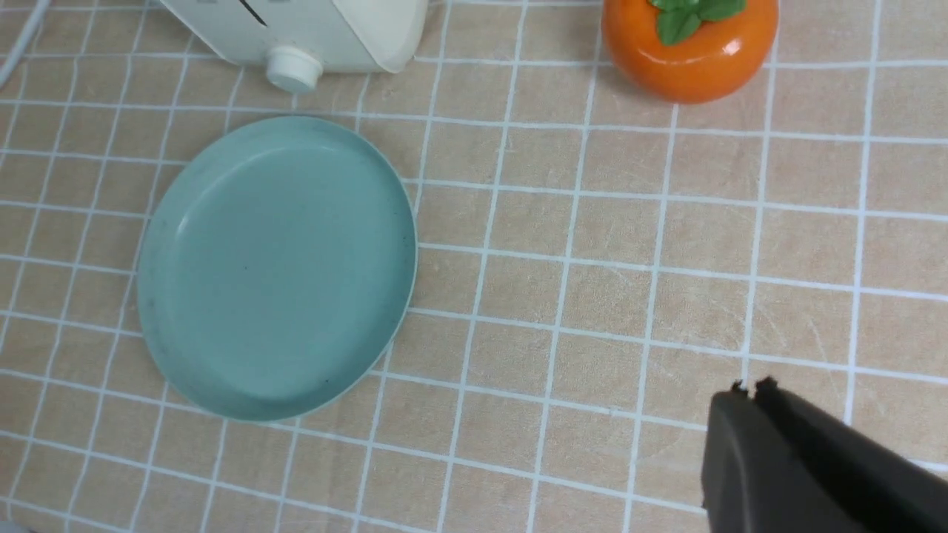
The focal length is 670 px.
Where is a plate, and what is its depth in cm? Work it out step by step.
Pixel: (273, 267)
Edges: (182, 395), (370, 144)
Apparent size = √((370 − 182)² + (395 − 144)²) = 314 px
Actual size ≈ 18.9 cm
Distance = focal length × actual size ÷ apparent size = 670 × 18.9 ÷ 314 = 40.3 cm
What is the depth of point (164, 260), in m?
0.438
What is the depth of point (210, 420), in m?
0.420
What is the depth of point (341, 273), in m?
0.413
